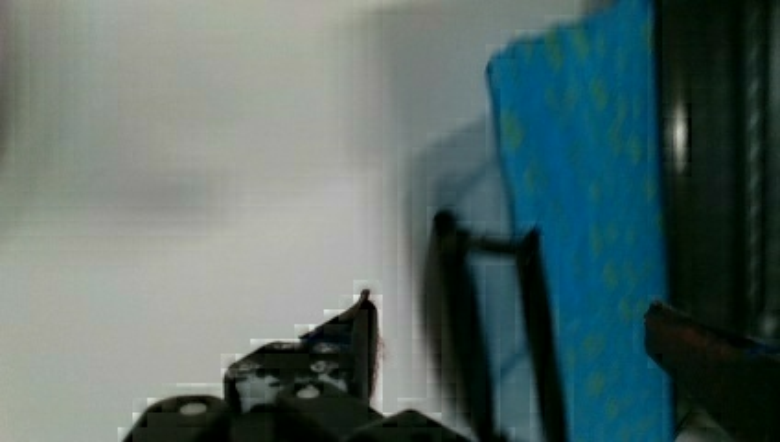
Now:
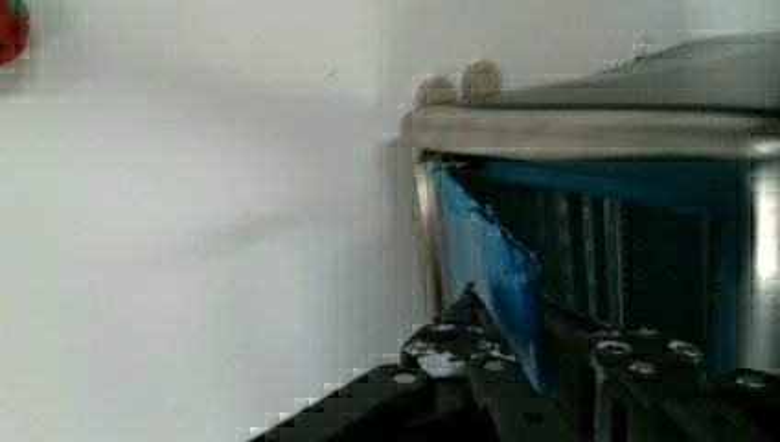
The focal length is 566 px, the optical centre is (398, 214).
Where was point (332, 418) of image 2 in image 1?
on the gripper
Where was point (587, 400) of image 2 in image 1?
on the gripper
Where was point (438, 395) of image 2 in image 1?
on the gripper
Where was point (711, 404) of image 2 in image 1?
on the gripper
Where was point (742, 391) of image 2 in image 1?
on the gripper
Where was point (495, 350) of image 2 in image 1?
on the gripper
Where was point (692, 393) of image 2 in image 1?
on the gripper
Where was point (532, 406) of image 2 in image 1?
on the gripper
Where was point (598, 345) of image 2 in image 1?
on the gripper
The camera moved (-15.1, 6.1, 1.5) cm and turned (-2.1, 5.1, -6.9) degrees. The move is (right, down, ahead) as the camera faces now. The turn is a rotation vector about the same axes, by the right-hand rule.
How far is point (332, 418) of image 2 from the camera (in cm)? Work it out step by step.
Same point in image 1: it moves with the camera, so can't triangulate
Estimated depth: about 9.4 cm
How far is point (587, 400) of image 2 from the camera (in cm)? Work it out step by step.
Same point in image 1: it moves with the camera, so can't triangulate
Estimated depth: about 13.3 cm
